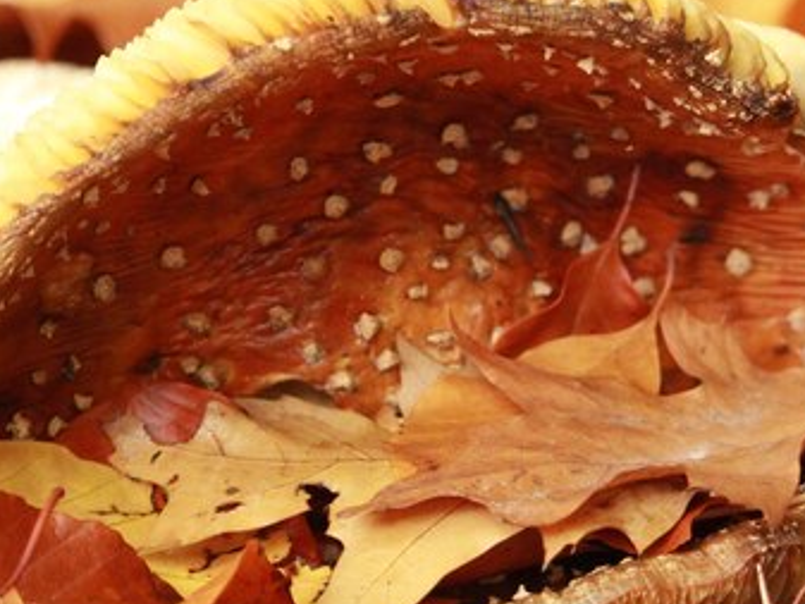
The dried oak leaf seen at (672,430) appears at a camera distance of 14 in.
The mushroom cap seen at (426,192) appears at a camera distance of 15 in.
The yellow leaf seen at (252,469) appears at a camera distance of 14 in.
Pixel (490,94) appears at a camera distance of 14 in.
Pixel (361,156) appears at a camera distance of 14 in.
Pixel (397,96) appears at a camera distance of 14 in.
